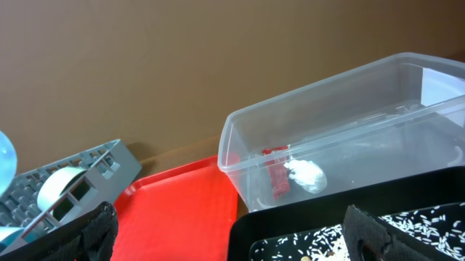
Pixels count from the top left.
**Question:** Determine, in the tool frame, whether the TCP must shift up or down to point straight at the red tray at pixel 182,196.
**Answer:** down

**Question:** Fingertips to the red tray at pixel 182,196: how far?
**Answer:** roughly 386 mm

